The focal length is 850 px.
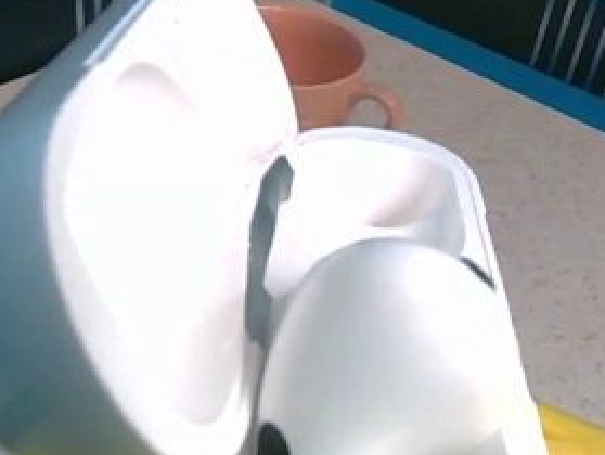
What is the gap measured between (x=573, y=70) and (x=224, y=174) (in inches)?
28.66

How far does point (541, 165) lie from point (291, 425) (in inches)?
23.66

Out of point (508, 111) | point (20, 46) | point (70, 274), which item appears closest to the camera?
point (70, 274)

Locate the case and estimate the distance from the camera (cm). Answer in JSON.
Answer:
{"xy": [382, 443], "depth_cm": 5.5}

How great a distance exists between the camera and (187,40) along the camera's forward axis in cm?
7.1

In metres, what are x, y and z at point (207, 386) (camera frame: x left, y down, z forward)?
(0.006, 0.010, 0.055)

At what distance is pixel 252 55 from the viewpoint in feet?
0.272

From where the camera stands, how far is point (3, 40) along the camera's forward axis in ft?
2.038

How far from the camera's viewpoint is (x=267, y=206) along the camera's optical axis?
7.6 cm

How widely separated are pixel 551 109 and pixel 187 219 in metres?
0.675

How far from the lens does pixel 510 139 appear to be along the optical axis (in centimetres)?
65.0

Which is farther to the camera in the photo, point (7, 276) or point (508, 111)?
point (508, 111)

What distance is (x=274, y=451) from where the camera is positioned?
0.057 meters

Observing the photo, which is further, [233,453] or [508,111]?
[508,111]

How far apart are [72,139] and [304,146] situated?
0.131 feet

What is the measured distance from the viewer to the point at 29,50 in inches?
25.42

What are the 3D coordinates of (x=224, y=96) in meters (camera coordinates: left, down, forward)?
(0.007, -0.012, 0.076)

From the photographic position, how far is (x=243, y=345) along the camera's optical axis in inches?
2.46
